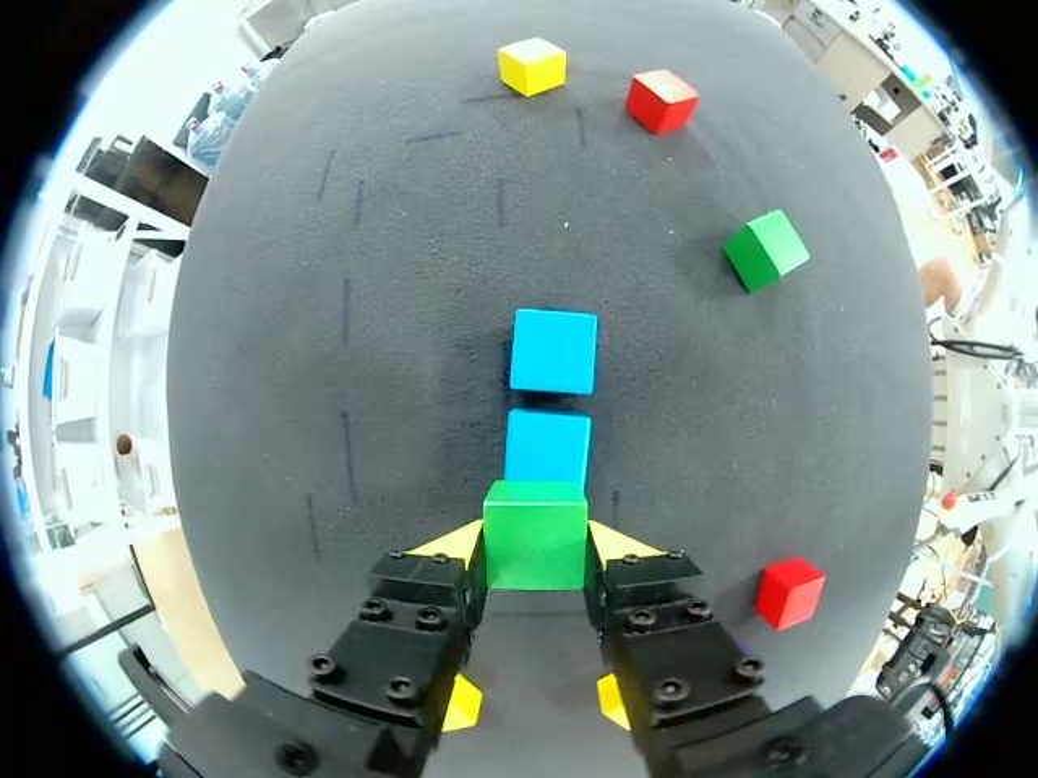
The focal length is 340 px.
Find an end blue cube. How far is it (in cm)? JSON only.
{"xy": [553, 341], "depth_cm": 12.2}
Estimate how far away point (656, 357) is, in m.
0.151
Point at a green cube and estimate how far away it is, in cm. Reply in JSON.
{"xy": [766, 250], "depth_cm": 12.0}
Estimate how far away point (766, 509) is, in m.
0.148
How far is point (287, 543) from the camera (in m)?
0.154
